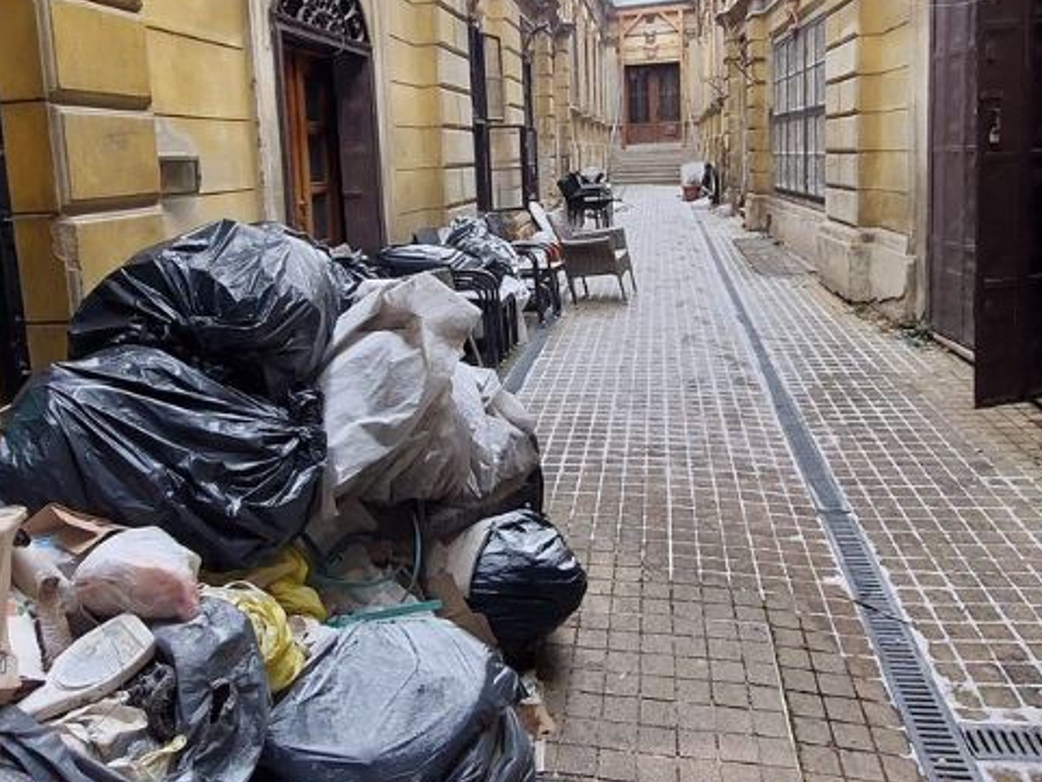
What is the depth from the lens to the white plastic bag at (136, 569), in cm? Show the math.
Edge pixels: (71, 575), (199, 575)
Physical span across the view ~ 28.1 cm
Apparent span = 199 - 71 = 128 px
Focal length ~ 850 px
Distance from the camera = focal length * physical span / apparent span = 850 * 28.1 / 128 = 186.6 cm
